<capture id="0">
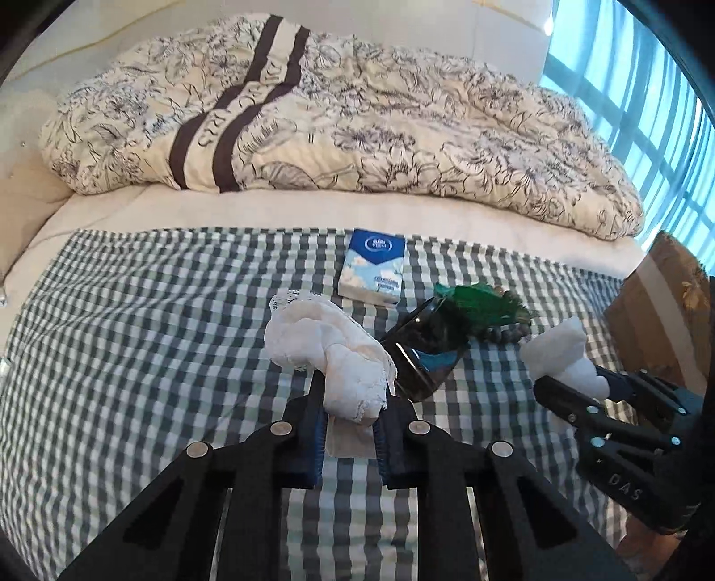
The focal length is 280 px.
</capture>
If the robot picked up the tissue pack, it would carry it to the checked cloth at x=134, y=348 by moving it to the left in the frame.
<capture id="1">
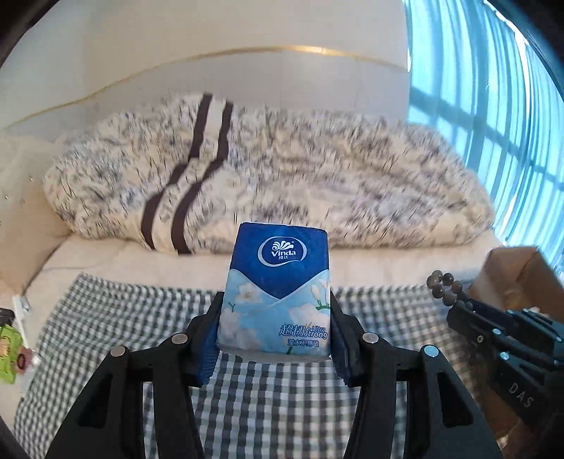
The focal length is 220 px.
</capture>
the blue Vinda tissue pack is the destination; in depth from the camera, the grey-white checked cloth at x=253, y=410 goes closer
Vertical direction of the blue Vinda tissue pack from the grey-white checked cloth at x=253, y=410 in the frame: up
